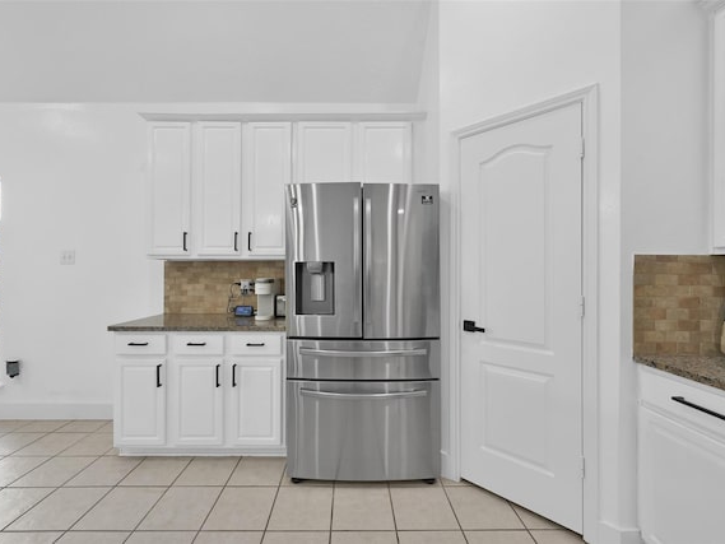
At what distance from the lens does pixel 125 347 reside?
10.1 feet

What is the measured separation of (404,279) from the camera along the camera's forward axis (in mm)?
2762

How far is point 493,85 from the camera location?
102 inches

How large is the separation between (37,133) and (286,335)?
115 inches

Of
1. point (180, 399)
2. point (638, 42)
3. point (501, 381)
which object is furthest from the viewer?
point (180, 399)

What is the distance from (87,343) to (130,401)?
115 cm

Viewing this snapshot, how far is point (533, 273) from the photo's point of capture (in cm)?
242

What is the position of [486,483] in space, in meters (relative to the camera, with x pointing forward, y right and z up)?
(2.65, 0.71, -1.22)

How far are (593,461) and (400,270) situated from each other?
4.49 ft

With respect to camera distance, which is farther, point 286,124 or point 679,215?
point 286,124

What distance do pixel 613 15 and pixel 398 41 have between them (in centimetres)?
171

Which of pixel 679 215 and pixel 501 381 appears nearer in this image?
pixel 679 215

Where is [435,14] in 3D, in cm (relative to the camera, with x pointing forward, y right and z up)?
(316, 50, 177)

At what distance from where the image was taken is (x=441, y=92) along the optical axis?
2.93 m

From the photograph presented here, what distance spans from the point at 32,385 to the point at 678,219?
4.74m

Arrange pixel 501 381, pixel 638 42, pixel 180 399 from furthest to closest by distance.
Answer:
pixel 180 399 → pixel 501 381 → pixel 638 42

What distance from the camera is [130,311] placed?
3.88m

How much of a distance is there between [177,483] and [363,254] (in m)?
1.79

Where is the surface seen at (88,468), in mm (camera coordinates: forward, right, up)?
(2939, -1789, -1281)

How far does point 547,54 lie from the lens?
2357 mm

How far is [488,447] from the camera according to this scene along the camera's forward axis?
104 inches

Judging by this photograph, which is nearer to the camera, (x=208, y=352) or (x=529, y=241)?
(x=529, y=241)

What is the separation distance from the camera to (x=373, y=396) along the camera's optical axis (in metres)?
2.73
